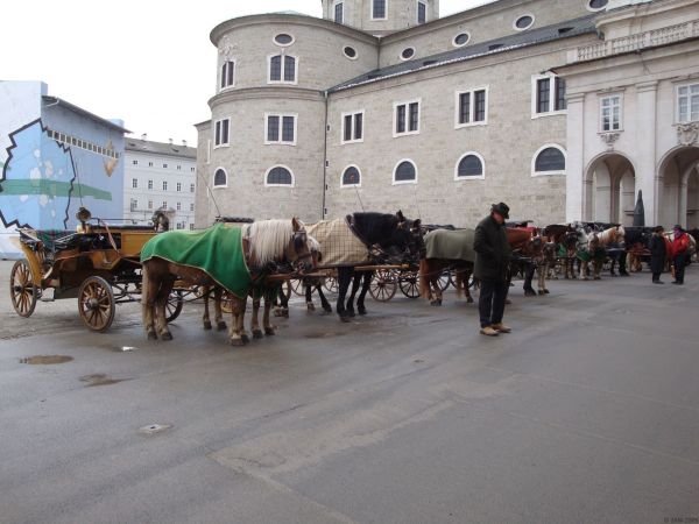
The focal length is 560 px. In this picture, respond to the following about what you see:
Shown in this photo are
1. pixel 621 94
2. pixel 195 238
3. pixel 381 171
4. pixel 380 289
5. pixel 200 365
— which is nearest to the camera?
pixel 200 365

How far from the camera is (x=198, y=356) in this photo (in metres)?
6.76

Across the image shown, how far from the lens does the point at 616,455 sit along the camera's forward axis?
3801mm

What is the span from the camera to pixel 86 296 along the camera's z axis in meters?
8.62

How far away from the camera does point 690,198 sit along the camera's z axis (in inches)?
1297

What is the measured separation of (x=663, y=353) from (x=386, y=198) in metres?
33.4

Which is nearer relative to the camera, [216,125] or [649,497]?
[649,497]

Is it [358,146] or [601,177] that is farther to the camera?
[358,146]

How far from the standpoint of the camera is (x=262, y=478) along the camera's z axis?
11.2 feet

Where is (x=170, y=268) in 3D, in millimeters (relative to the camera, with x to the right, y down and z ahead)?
(-2466, 88, 7727)

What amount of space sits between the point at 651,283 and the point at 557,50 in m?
19.0

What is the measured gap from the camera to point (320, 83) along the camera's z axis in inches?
1711

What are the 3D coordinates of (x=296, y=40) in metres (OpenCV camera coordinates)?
(-4.05, -16.97, 42.84)

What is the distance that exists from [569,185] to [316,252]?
2414 cm

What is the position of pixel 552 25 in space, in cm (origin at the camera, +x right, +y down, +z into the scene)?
(1394, -1626, 3844)

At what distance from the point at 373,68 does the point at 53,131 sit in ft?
87.0

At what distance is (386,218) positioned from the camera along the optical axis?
1031 cm

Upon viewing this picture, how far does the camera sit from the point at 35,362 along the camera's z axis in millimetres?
6426

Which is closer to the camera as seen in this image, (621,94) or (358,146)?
(621,94)

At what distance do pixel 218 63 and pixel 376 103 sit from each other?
14821 millimetres

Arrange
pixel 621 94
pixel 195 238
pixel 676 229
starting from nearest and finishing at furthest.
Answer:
pixel 195 238 < pixel 676 229 < pixel 621 94

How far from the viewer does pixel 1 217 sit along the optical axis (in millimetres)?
30141

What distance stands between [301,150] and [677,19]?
998 inches
